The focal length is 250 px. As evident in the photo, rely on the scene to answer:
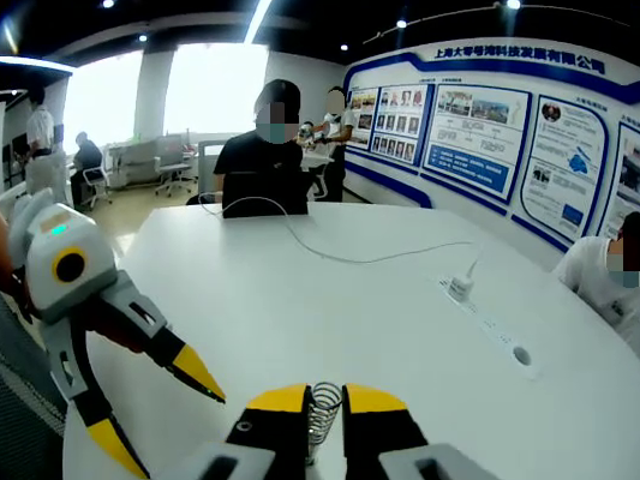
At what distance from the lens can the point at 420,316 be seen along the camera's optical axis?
348 mm

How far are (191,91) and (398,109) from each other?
3.293m

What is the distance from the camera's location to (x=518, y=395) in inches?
8.05

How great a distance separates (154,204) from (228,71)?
2.563 m

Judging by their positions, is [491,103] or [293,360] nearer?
[293,360]

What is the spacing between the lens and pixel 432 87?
2.372 m

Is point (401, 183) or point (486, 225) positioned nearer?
point (486, 225)

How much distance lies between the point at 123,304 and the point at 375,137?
3.959 meters

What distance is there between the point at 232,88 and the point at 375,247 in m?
4.366

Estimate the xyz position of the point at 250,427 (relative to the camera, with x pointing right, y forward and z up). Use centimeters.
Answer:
(-2.2, 6.0, -5.7)

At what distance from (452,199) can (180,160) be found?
3.901 metres

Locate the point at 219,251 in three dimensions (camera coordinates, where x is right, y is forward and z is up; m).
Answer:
(-0.189, 0.447, -0.018)

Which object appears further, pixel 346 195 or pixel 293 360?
pixel 346 195

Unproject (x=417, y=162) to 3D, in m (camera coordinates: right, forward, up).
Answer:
(1.173, 2.837, 0.970)

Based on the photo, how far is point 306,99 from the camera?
4255mm

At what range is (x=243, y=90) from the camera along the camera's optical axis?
3705 mm

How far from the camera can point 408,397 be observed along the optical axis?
8.50 inches

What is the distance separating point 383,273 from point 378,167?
11.297 feet

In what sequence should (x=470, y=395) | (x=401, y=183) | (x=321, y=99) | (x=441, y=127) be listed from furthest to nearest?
(x=321, y=99) > (x=401, y=183) > (x=441, y=127) > (x=470, y=395)

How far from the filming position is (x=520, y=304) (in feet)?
1.350

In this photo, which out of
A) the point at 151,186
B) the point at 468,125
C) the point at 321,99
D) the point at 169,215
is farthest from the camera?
the point at 321,99

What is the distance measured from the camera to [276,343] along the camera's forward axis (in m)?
0.270

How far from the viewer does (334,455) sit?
0.155 meters
